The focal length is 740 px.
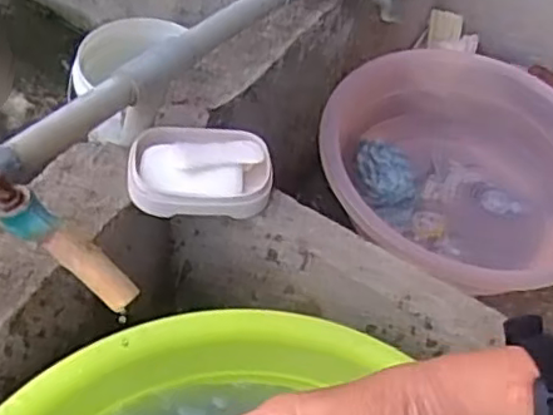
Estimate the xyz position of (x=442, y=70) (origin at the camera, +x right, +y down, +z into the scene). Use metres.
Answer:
(0.252, -0.208, 1.103)

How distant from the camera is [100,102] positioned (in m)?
0.578

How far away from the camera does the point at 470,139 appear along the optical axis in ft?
3.609

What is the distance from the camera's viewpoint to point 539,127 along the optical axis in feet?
3.624

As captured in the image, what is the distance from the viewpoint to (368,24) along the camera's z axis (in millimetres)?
1063

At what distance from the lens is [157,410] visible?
23.80 inches

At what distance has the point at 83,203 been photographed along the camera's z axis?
2.146ft

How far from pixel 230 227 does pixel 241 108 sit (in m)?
0.151

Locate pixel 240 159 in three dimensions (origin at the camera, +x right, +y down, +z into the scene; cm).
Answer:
(-3.2, -4.3, 67.0)

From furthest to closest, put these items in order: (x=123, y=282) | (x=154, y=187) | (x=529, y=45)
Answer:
(x=529, y=45)
(x=154, y=187)
(x=123, y=282)

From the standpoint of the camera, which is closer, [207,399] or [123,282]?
[123,282]

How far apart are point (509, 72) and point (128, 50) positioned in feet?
3.588

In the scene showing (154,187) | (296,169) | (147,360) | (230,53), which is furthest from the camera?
(296,169)

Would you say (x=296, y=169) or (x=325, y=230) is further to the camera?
(x=296, y=169)

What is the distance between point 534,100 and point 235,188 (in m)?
0.648

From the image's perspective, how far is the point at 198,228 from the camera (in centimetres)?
72.3

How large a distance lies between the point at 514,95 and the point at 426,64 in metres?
0.151

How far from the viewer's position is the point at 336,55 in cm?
102.4

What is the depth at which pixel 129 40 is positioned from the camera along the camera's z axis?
1.930 m

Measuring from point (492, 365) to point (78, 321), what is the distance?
377mm

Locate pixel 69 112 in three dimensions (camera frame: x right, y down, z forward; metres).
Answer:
(-0.152, -0.071, 0.557)

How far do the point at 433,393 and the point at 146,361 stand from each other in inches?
10.77

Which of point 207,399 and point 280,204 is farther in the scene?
point 280,204
